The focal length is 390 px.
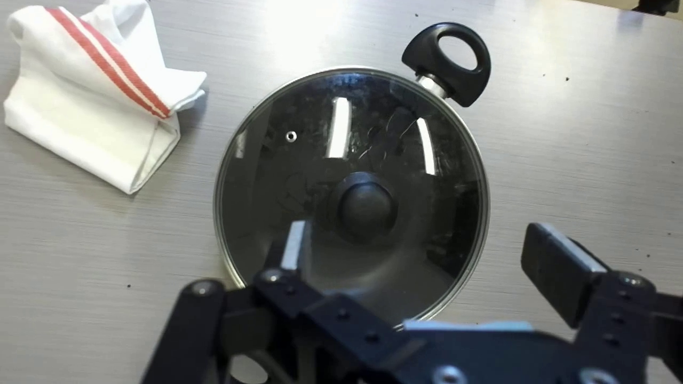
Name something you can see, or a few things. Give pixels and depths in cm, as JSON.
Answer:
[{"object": "lid", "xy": [347, 154], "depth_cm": 33.4}, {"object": "folded towel", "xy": [90, 106], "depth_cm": 40.3}]

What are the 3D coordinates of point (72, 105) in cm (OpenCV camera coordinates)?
(-27.6, -9.0, 40.2)

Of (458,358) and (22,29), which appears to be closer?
(458,358)

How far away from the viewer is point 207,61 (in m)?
0.432

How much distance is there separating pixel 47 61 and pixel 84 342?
0.292 metres

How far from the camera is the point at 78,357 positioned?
0.421 meters

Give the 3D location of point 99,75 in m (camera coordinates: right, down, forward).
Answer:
(-0.226, -0.110, 0.365)

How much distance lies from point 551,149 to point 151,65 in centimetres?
46.4

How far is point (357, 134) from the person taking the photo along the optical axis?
0.338 meters

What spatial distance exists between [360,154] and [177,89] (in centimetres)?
19.2

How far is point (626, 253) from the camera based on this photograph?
495 millimetres

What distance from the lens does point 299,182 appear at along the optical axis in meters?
0.331

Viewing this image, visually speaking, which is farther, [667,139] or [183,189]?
[667,139]

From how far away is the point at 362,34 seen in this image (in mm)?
451

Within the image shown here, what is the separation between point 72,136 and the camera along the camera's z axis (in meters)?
0.404

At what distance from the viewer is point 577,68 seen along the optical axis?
0.482 meters

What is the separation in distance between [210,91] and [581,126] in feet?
1.462

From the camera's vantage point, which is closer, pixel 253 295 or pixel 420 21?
pixel 253 295
